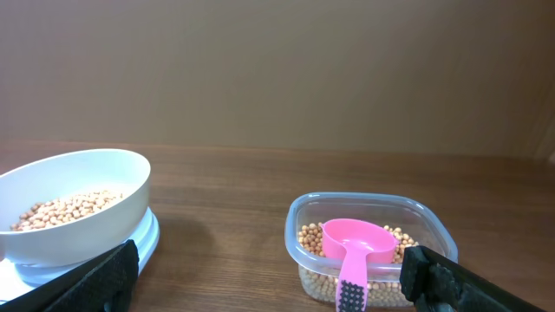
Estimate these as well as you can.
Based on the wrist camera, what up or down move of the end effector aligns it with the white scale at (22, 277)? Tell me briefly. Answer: About 0.150 m down.
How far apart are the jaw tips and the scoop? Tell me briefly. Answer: Roughly 0.252 m.
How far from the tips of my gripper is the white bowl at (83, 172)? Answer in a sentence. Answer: The white bowl is 0.374 m away.
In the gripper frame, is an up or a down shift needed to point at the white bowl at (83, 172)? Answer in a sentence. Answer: Move the gripper down.
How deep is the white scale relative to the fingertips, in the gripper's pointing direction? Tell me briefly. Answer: Roughly 0.124 m ahead of the tips.
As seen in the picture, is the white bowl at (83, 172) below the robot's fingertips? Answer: No.
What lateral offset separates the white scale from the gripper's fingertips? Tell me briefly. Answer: Probably 0.247 m to the left.
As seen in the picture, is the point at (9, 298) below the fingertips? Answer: Yes.
